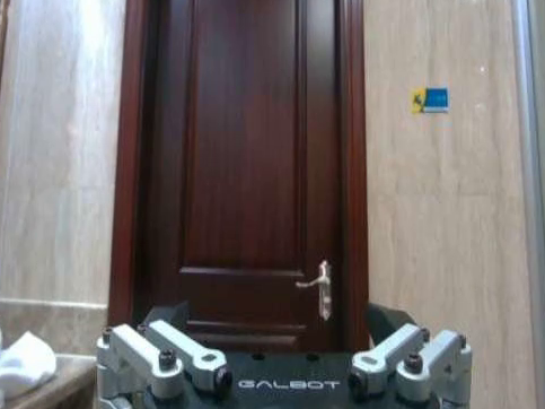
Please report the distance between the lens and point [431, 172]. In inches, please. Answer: It's roughly 47.7 in from the lens.
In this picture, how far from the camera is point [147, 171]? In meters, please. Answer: Looks like 1.246 m.
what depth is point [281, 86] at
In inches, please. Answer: Maybe 51.6 in.
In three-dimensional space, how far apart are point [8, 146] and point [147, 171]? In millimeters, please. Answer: 468 mm or so.
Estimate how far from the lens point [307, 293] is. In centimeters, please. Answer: Point [307, 293] sits about 125.9 cm away.
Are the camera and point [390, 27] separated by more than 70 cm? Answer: yes
